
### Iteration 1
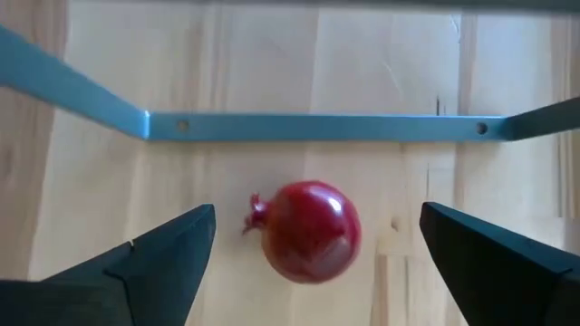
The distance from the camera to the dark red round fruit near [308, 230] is 12.1 cm.
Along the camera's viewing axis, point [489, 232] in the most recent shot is 7.9 cm out.

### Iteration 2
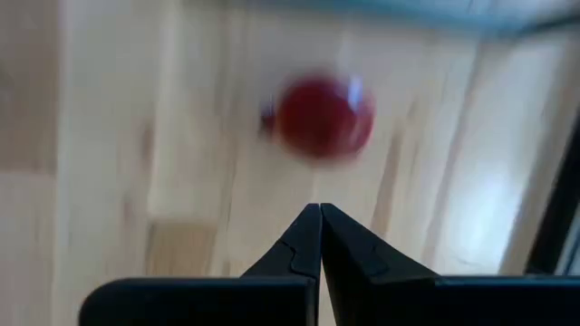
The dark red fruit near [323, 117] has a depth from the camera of 15.5 cm.
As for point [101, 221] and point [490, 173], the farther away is point [490, 173].
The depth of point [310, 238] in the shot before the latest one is 12.1 cm.

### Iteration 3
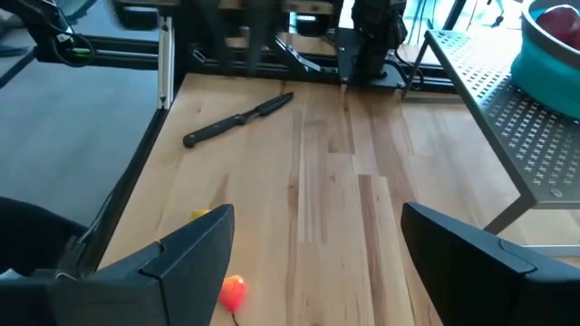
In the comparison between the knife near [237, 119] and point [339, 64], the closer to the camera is the knife near [237, 119].

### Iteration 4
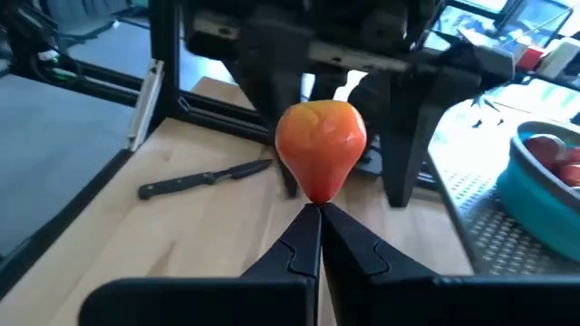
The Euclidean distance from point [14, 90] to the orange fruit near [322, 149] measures 232.7 cm.
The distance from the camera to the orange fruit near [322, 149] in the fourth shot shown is 9.3 cm.
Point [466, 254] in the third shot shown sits 7.3 cm from the camera.
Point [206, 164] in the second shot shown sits 16.4 cm from the camera.
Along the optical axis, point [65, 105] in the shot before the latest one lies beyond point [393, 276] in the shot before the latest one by 135.1 cm.
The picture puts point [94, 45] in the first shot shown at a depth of 15.6 cm.
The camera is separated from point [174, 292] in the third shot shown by 6.2 cm.
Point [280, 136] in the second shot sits 16.6 cm from the camera.
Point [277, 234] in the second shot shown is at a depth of 18.3 cm.
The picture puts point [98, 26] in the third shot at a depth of 230.7 cm.
